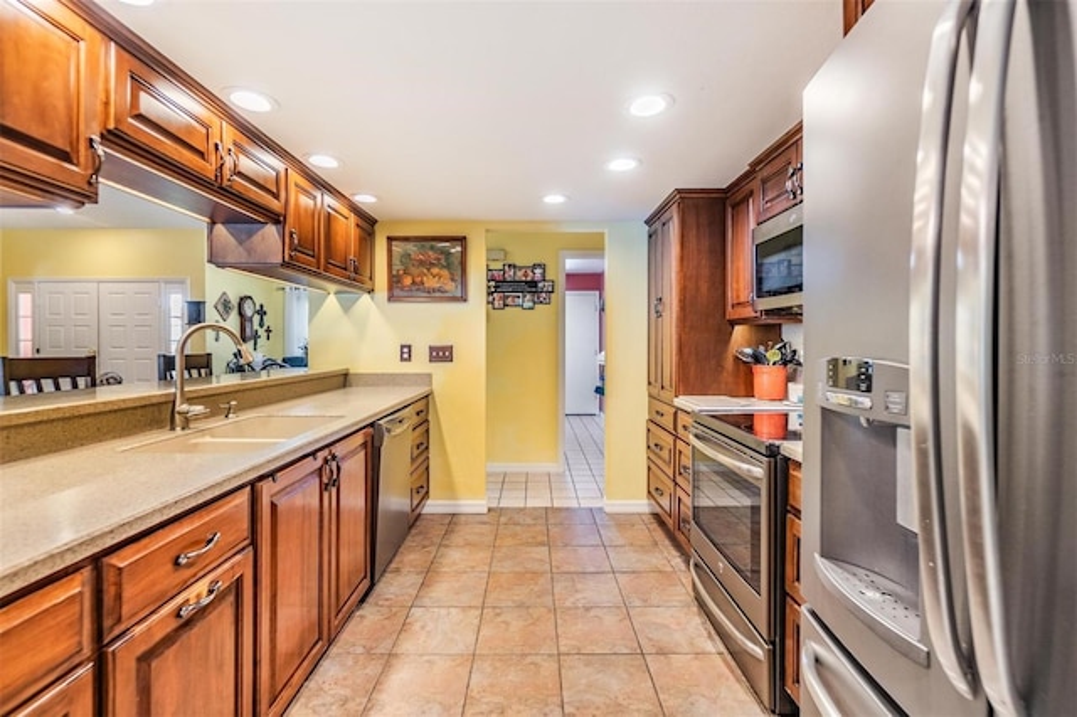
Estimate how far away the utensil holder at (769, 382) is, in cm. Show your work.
Edge pixels: (752, 382), (788, 382)
True size ≈ 19.5 cm
Size in the image = 788 − 752 = 36 px
Focal length ≈ 480 px
Distance = focal length × true size / size in the image = 480 × 19.5 / 36 = 260.0 cm
